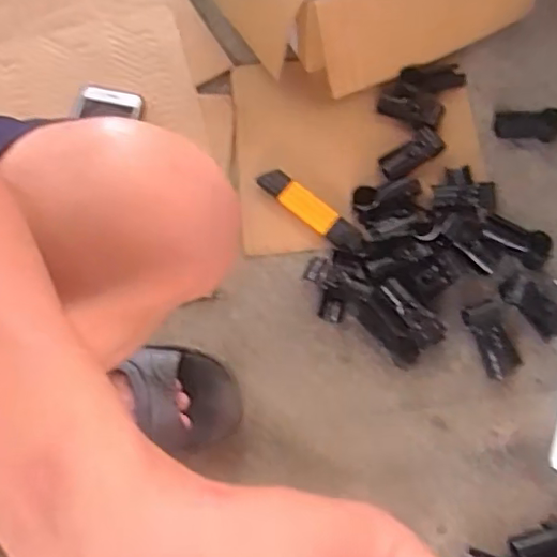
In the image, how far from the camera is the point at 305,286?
0.723 metres

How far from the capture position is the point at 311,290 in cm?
72.2

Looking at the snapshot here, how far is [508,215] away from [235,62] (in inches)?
15.60

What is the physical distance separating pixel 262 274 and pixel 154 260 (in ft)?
1.415

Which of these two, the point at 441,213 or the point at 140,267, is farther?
the point at 441,213

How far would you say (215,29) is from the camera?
820 millimetres

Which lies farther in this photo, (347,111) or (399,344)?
(347,111)

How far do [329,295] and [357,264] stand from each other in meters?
0.048

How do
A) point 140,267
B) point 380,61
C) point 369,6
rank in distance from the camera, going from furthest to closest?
point 380,61, point 369,6, point 140,267

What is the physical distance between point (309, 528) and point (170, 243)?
6.05 inches

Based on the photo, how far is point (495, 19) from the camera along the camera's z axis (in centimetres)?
75.0

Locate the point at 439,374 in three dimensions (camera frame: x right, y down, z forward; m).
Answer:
(0.178, 0.101, 0.695)

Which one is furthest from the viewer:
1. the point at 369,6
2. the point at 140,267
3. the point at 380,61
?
the point at 380,61

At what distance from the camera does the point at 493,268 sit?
0.711 m

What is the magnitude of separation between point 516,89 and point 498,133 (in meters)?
0.070

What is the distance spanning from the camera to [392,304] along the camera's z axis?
2.255ft

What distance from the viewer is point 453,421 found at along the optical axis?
0.684m

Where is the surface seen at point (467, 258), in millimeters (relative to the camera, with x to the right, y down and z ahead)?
(217, -25, 710)

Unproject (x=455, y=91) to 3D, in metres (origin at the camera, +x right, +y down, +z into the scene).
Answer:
(0.223, -0.236, 0.760)

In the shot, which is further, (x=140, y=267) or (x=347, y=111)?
(x=347, y=111)

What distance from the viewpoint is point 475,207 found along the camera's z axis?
726 mm

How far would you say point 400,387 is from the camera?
27.26 inches

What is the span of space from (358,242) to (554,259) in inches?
9.18
